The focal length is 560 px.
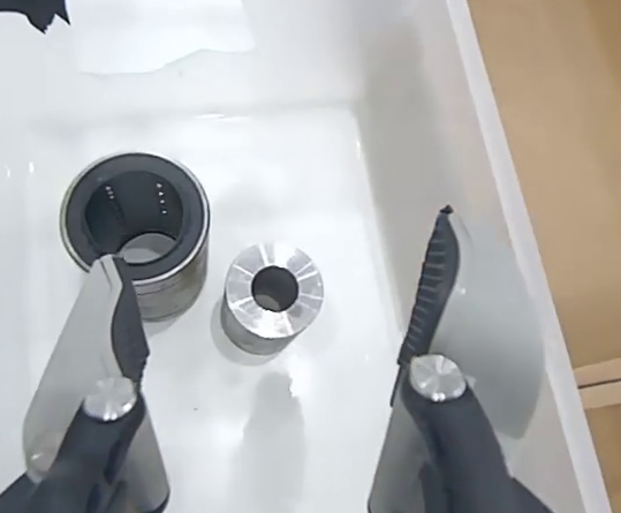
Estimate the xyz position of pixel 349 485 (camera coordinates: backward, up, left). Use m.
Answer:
(-0.243, -0.102, -0.016)

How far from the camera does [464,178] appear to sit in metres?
0.206

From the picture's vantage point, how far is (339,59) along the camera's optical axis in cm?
26.0

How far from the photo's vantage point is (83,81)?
24.1 cm

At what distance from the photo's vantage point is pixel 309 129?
288mm

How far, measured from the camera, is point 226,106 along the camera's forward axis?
0.917ft

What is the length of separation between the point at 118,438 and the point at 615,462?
261 mm

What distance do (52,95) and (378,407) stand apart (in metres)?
0.207

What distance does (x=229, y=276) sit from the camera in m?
0.210

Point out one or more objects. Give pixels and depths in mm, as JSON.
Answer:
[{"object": "small silver bushing", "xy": [272, 299], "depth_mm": 224}, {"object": "white bin", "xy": [408, 16], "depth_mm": 230}, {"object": "black bearing", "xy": [137, 225], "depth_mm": 225}]

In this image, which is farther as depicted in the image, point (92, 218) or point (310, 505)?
point (310, 505)

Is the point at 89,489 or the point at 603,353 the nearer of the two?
the point at 89,489

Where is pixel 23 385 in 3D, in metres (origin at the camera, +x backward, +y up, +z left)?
(-0.227, -0.054, 0.122)

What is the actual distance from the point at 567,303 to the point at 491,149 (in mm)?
129

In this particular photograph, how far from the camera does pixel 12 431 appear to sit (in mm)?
219

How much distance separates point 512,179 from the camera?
18.8 centimetres

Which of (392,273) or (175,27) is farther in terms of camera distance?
(392,273)

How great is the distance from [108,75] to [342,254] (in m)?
0.135
